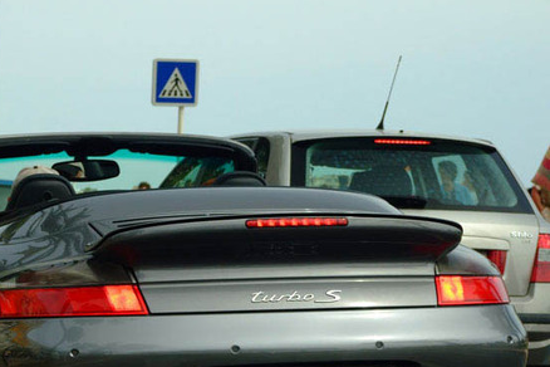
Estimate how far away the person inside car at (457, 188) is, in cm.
1944.2
